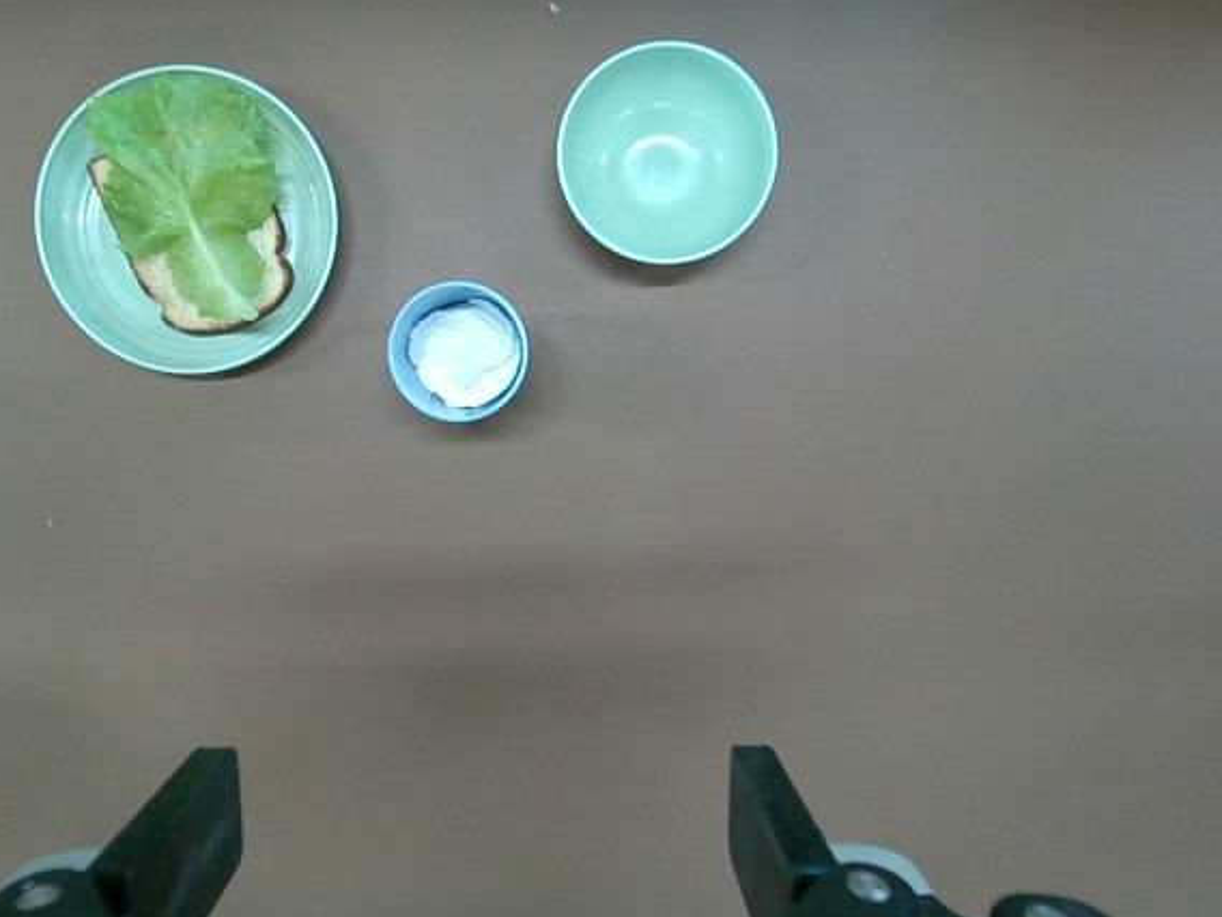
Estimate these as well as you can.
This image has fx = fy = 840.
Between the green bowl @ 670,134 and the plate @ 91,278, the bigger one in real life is the plate.
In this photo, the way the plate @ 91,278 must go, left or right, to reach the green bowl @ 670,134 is right.
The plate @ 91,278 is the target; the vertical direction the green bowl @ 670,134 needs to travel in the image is down.
